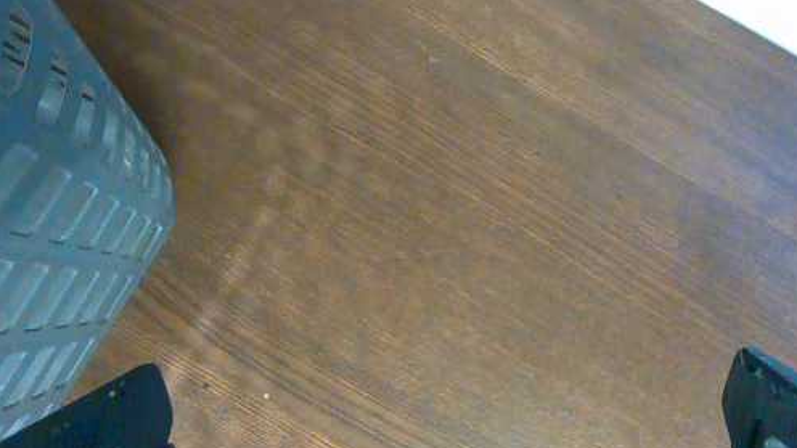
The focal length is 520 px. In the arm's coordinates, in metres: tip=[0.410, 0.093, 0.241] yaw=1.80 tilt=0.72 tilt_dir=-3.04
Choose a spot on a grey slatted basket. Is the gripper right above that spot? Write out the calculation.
Grey slatted basket: at (45, 188)
Where the gripper would land: (387, 356)
Gap right in the picture ≈ -0.126 m
Gap up in the picture ≈ 0.059 m
Picture right, in the arm's axes = (cos(yaw), sin(yaw)) = (cos(1.80), sin(1.80)) = (-0.227, 0.974)
Picture up, in the arm's axes = (-sin(yaw), cos(yaw)) = (-0.974, -0.227)
Move = gap right × picture right + gap up × picture up = -0.126 × (-0.227, 0.974) + 0.059 × (-0.974, -0.227) = (-0.029, -0.136) m
Target = tip + move = (0.410, 0.093) + (-0.029, -0.136) = (0.381, -0.043) m
Length of the move = √((-0.029)² + (-0.136)²) = 0.139 m
Lined up (within 0.02 m)? 0.139 ≥ 0.02, so no
